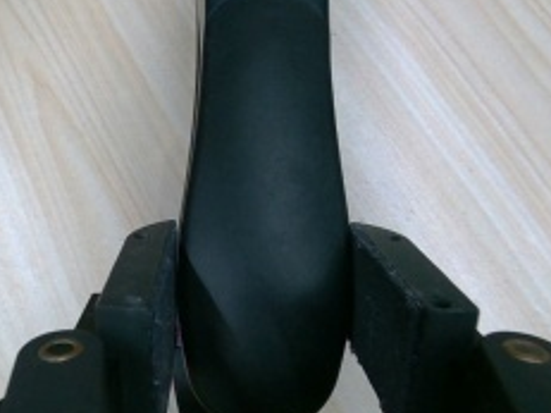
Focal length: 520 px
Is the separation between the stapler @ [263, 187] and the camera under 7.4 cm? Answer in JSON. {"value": false}
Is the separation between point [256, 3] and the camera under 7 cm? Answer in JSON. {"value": false}
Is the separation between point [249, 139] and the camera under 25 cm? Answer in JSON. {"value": true}
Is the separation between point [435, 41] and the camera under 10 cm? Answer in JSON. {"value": false}
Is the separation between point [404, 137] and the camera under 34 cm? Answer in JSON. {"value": true}
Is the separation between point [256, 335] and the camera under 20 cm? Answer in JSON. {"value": true}
